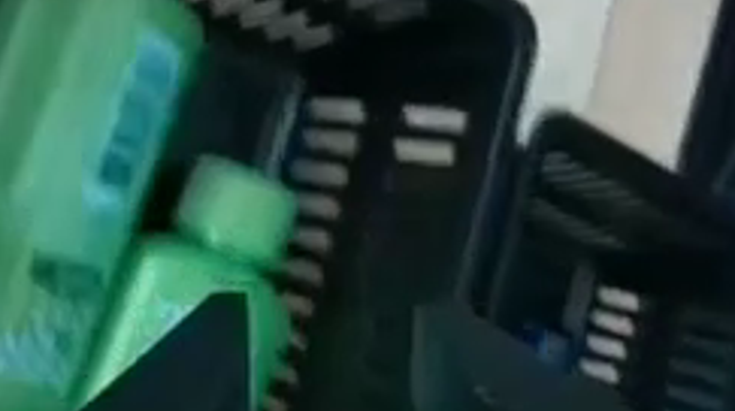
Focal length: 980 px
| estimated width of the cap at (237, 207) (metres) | 0.02 |
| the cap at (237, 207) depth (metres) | 0.18 |
